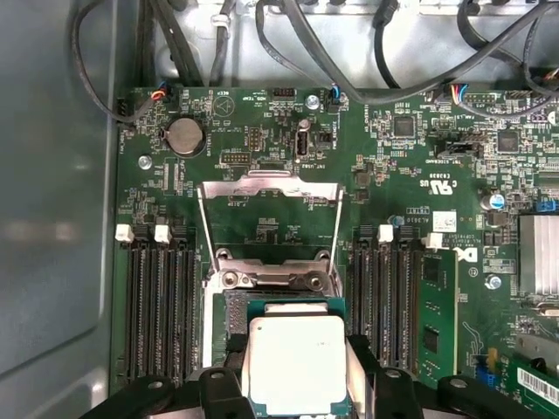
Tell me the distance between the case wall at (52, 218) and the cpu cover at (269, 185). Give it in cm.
Around 10.4 centimetres.
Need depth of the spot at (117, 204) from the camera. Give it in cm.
Around 19.6 centimetres.
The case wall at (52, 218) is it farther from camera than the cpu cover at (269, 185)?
No.
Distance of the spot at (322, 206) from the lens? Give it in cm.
Around 19.3 centimetres.
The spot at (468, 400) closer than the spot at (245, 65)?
Yes.
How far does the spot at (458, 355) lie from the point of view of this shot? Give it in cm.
Around 18.8 centimetres.
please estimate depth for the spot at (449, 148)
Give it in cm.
Around 18.4 centimetres.
